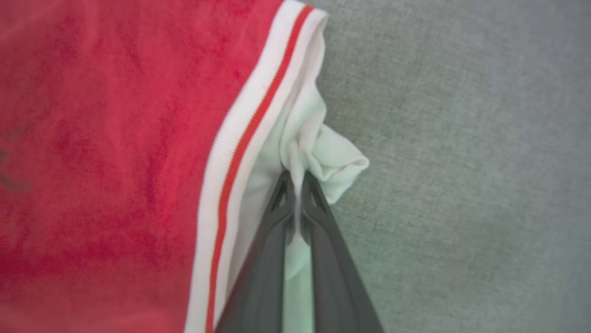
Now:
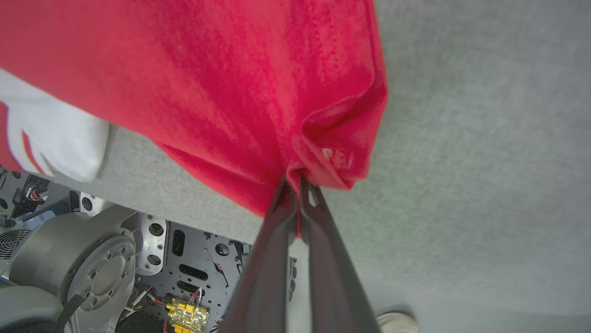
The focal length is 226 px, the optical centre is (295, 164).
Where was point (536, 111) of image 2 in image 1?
out of view
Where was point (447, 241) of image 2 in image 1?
out of view
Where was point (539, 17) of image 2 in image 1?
out of view
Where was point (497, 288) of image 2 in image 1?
out of view
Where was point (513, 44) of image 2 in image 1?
out of view
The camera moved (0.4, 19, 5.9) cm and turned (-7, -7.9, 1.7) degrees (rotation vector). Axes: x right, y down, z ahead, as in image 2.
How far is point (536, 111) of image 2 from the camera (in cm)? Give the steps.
Same point in image 1: out of view, so can't triangulate
Estimated depth ≈ 9.3 cm
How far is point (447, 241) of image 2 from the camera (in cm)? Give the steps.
Same point in image 1: out of view, so can't triangulate
Estimated depth ≈ 12.2 cm
